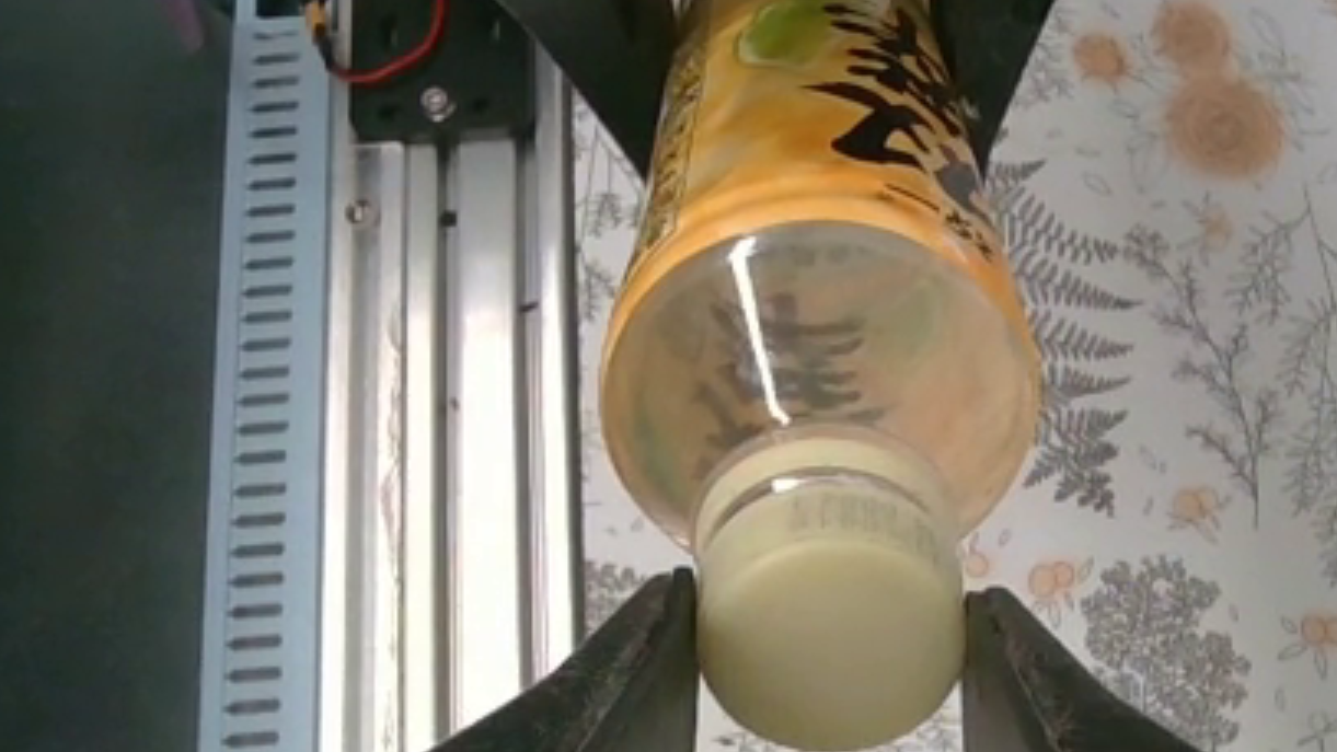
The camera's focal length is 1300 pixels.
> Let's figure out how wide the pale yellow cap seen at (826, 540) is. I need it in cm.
about 3 centimeters
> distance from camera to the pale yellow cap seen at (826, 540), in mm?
about 135 millimeters
